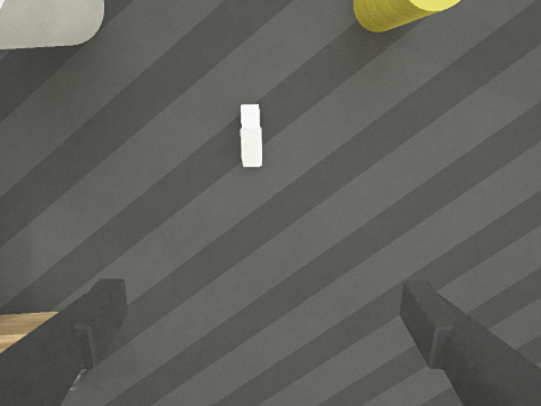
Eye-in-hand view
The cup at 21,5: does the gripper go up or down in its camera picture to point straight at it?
Up.

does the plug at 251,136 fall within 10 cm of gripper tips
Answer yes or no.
No.

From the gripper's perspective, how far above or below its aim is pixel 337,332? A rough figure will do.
Down: 15 cm.

